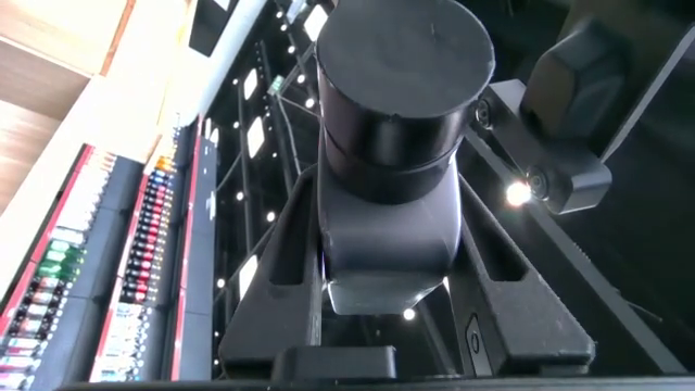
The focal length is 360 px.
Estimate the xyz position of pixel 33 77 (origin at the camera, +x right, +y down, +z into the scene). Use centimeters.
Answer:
(-71.1, -26.8, 80.3)

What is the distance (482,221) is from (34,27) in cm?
104.0

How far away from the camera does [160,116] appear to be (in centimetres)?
97.5

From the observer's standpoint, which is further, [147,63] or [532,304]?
[147,63]

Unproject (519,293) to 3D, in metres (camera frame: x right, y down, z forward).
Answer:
(0.036, 0.020, 0.072)

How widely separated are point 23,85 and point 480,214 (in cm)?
108.0

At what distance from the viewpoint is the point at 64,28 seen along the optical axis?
2.562 ft

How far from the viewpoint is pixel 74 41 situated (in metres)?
0.801

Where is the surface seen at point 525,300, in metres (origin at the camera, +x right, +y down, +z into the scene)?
(0.036, 0.021, 0.070)

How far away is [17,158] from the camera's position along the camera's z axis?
0.749 m

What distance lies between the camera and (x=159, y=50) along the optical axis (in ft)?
3.175

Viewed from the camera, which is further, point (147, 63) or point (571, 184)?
point (147, 63)

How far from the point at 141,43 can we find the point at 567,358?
1.057m

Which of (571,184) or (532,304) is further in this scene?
(571,184)

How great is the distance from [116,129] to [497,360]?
3.685 feet

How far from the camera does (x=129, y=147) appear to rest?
1.001m

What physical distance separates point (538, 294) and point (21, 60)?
3.538 feet

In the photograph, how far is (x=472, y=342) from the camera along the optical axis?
0.079 m

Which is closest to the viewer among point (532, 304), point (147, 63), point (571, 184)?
point (532, 304)

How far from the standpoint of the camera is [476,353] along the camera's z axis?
0.076 meters

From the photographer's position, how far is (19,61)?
30.59 inches

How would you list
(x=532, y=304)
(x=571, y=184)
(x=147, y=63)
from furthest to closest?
(x=147, y=63) → (x=571, y=184) → (x=532, y=304)
